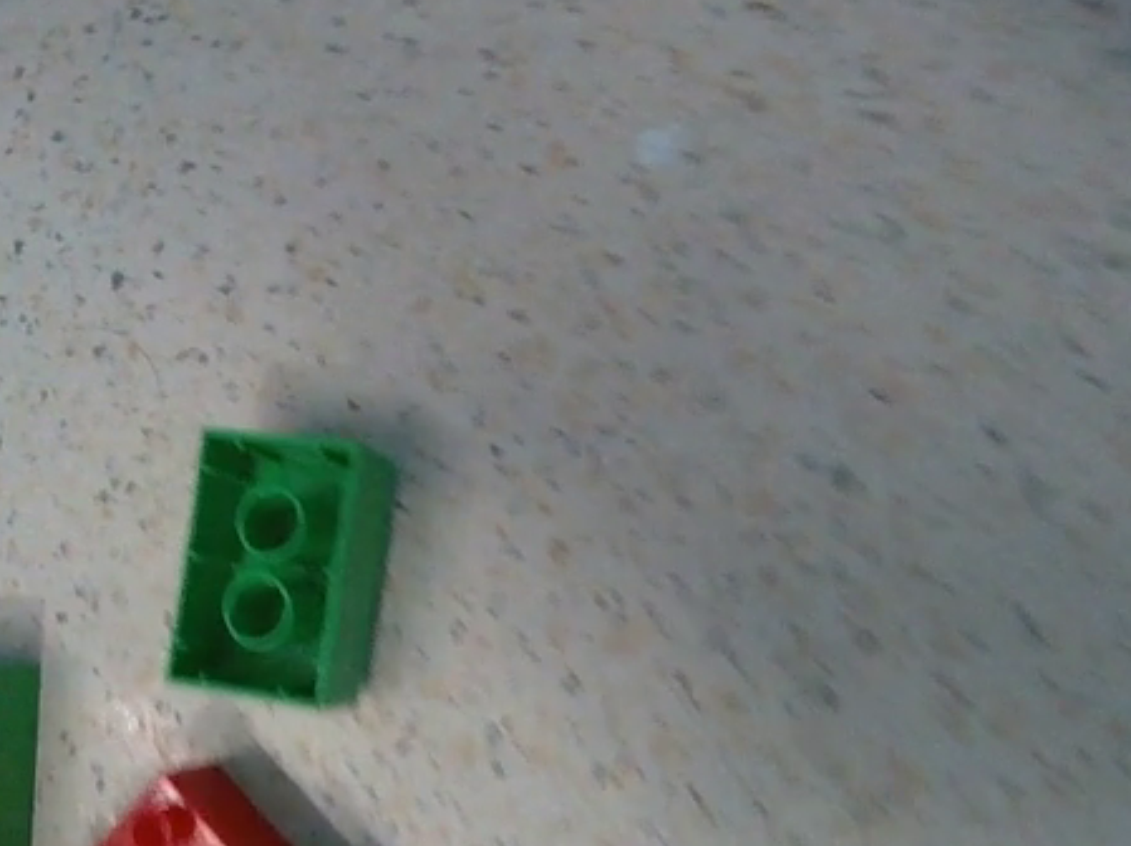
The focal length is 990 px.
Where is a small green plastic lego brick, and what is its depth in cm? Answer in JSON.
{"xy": [290, 509], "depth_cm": 18.3}
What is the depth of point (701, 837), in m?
0.18
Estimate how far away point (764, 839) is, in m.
0.17
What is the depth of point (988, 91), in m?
0.17
